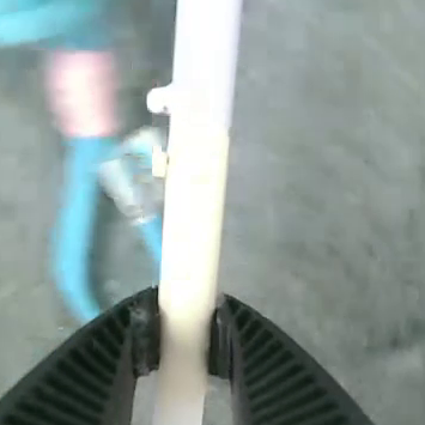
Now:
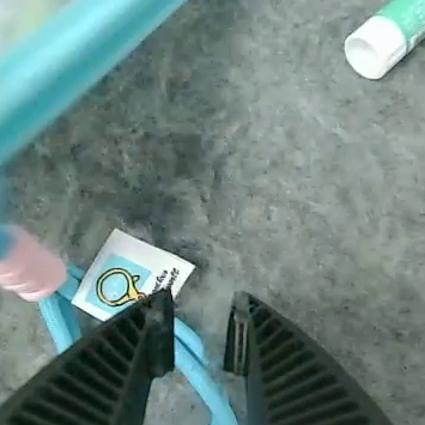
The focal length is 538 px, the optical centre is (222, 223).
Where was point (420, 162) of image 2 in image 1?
[344, 46]
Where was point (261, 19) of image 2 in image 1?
out of view
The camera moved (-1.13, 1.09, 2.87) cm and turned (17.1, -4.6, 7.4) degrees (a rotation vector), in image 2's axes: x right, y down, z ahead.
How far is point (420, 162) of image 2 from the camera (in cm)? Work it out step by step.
Match in image 1: (344, 46)
Lens distortion: small
Corrected for the turn = (344, 46) rotated by (-17.1, 4.6, -7.4) degrees = (369, 194)
Disparity in x = 369 − 420 = -51 px
Pixels from centre = 369 − 222 = 147 px
Depth = (focal length × move right − pixels from centre × move ahead) / disparity = (538 × (-1.13) − 147 × 2.87) / (-51) = (-607.94 − 421.89) / (-51) = -1029.83 / (-51) = 20.2 cm
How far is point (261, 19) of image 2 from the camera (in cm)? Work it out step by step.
Match in image 1: out of view, so can't triangulate
Depth by eye ≈ 21.8 cm
